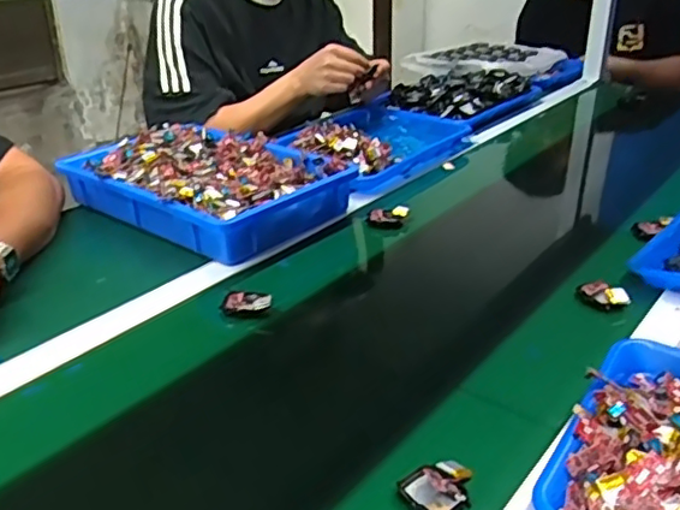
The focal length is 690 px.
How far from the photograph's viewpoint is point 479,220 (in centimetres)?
197.8

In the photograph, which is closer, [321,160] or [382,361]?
[321,160]

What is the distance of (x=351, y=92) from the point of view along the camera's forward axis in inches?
46.84

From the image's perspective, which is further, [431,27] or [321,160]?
[431,27]

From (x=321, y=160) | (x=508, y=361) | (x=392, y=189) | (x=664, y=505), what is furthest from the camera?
(x=392, y=189)

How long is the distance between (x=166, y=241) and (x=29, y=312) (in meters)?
0.19

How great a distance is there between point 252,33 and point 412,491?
1049mm

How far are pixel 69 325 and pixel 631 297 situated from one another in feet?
1.92

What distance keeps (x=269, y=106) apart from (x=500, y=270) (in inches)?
39.84

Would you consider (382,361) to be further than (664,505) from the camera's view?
Yes

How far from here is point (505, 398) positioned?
0.57 m

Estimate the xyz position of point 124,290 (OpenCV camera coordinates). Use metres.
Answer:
(-0.239, 0.039, 0.763)

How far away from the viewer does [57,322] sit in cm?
70.8

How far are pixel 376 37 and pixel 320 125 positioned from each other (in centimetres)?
130.2

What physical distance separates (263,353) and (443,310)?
24.58 inches

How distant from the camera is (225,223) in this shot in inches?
30.28

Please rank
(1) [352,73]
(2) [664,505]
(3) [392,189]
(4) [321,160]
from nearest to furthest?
(2) [664,505] → (4) [321,160] → (3) [392,189] → (1) [352,73]

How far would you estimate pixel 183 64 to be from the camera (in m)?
1.23

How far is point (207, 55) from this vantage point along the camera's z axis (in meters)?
1.23

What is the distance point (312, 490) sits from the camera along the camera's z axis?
2.36 m

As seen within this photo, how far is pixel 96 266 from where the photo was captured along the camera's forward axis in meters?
0.82

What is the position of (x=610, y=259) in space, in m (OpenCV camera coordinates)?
(0.300, 0.005, 0.762)

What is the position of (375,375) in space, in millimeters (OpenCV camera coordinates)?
(126, 430, 2448)
